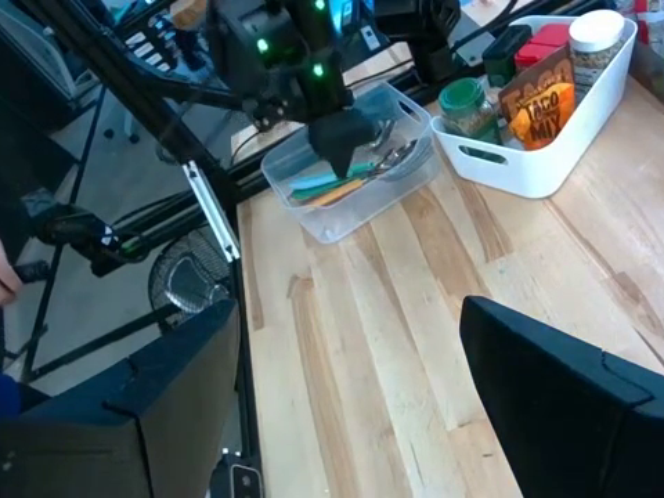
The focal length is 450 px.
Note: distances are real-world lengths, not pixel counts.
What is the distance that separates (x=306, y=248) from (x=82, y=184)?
9.606 feet

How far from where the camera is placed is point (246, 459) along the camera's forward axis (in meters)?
0.436

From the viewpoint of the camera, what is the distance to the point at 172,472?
0.068 m

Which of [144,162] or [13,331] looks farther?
[144,162]

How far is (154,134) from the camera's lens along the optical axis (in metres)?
0.591

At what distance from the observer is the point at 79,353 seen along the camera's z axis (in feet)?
6.567

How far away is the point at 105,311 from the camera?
209.6 cm

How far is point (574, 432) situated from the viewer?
0.069 m

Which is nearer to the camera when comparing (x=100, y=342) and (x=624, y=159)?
(x=624, y=159)

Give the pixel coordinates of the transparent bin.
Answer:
(353, 209)

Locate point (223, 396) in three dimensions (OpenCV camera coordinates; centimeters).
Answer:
(-2.2, 3.0, 9.2)

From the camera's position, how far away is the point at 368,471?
1.326 ft

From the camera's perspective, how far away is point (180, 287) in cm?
127.0

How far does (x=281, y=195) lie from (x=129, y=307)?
1.729 m

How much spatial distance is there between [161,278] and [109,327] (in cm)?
95.1

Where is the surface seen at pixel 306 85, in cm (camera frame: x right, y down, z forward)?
(-2.5, -15.9, 43.5)

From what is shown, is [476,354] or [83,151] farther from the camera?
[83,151]

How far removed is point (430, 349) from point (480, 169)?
0.205m
